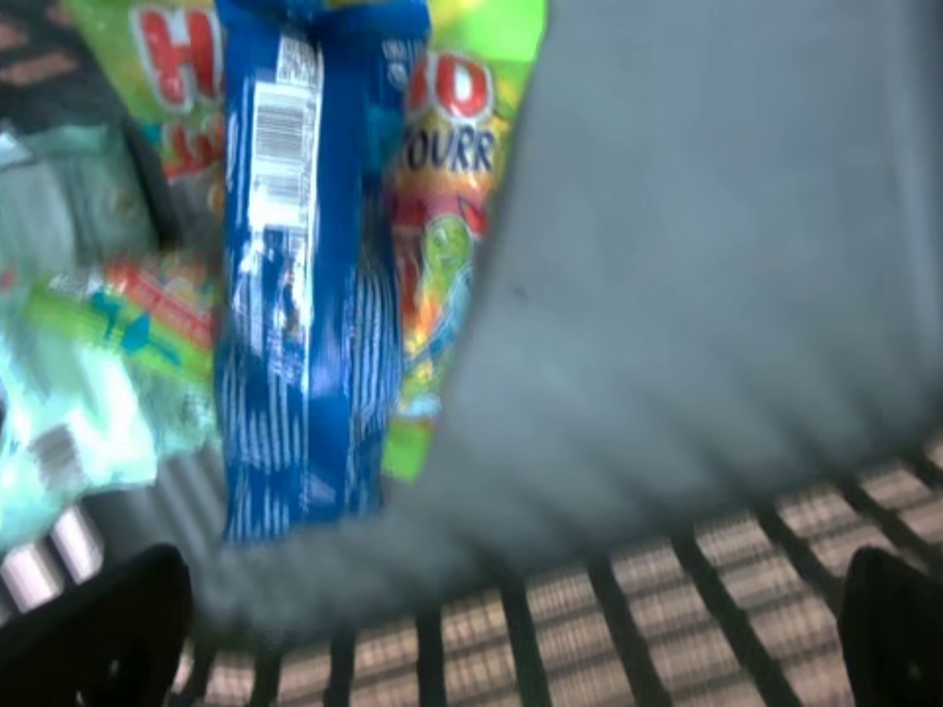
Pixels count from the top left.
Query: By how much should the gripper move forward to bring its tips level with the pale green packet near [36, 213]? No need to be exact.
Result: 12 centimetres
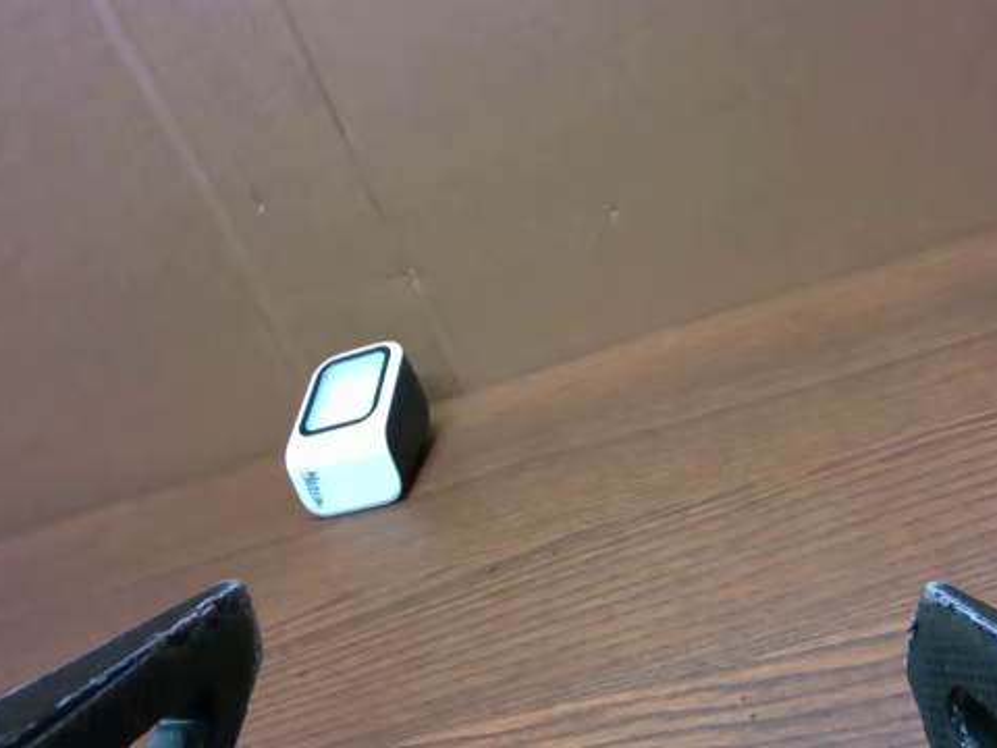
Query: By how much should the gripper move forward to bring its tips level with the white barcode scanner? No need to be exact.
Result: 36 centimetres
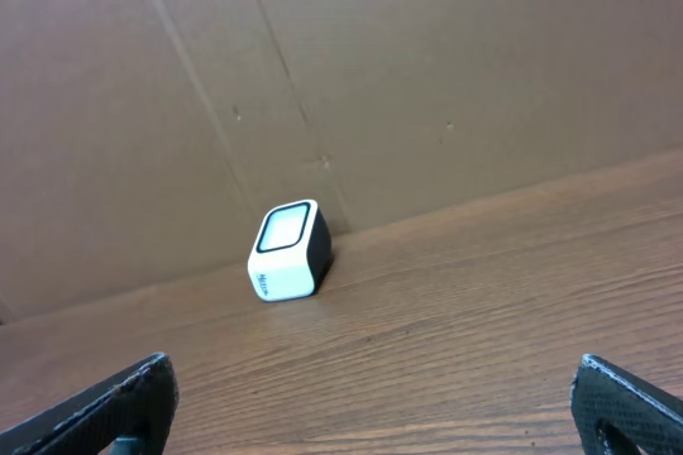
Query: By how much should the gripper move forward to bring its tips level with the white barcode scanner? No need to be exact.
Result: 38 centimetres
